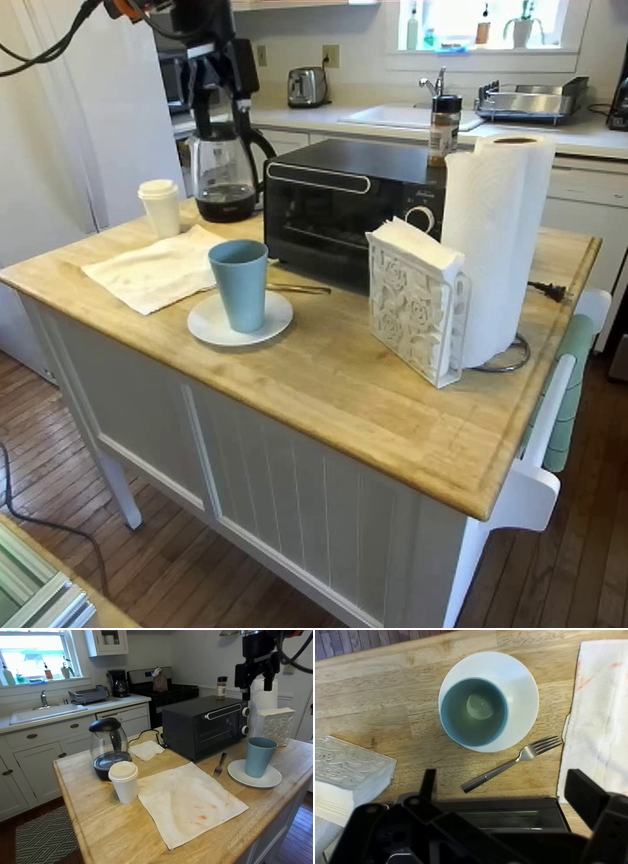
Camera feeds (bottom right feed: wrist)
Q: depth of the round saucer at pixel column 523, row 701
A rough figure will do.
A: 42 centimetres
Q: Let me check the distance from the fork at pixel column 494, row 773 to the point at column 320, row 837. A rough figure will do.
A: 31 centimetres
Q: What depth would a depth sensor at the camera report for the point at column 554, row 807? A rough figure will do.
A: 41 centimetres
Q: Tell me how far into the scene the white cloth at pixel column 612, row 727 sits, measured from the camera. A rough figure will do.
A: 42 centimetres
Q: What's the depth to the fork at pixel column 494, row 773? A rough figure will do.
A: 46 centimetres
